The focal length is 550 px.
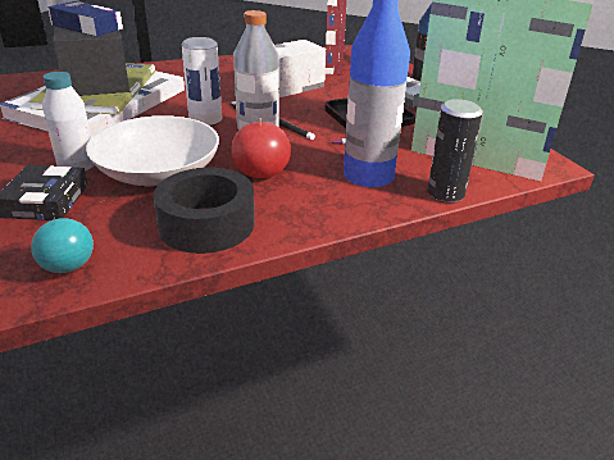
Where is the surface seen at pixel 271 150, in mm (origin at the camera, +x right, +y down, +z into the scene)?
(-47, -106, 728)

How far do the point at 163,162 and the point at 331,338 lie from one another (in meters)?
0.757

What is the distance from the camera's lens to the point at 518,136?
2.509ft

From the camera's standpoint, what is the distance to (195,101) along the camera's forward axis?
0.873 metres

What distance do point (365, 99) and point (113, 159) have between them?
1.179ft

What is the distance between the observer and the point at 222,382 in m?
1.295

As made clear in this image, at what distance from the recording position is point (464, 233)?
1771mm

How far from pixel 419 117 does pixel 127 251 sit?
0.456 m

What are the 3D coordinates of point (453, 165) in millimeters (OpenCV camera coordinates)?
(191, -84, 695)

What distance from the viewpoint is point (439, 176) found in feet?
2.341

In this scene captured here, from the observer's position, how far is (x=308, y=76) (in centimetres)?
102.5

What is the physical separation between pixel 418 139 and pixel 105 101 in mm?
493

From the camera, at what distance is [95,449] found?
45.96 inches

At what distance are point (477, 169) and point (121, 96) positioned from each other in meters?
0.576

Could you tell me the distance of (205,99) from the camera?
2.853 ft

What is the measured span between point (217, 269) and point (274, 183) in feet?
0.625

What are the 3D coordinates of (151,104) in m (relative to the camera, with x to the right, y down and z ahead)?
(-0.264, -0.216, 0.955)

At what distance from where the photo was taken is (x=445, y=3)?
27.95 inches
